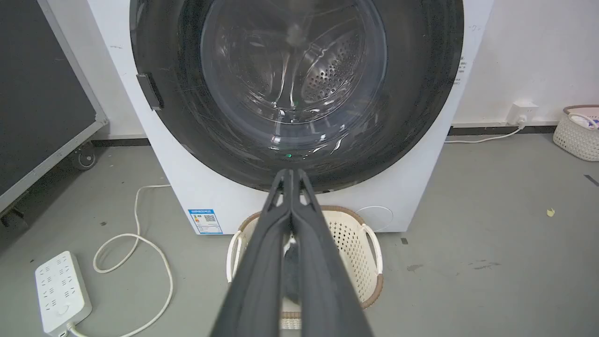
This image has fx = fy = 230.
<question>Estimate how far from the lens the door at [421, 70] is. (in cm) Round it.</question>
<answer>34 cm</answer>
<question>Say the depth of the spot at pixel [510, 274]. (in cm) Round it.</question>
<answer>56 cm</answer>
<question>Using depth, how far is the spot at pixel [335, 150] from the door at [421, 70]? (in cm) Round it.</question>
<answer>19 cm</answer>
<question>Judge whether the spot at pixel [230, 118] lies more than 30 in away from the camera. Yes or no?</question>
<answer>no</answer>
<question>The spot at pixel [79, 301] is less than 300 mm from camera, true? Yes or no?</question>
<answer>no</answer>
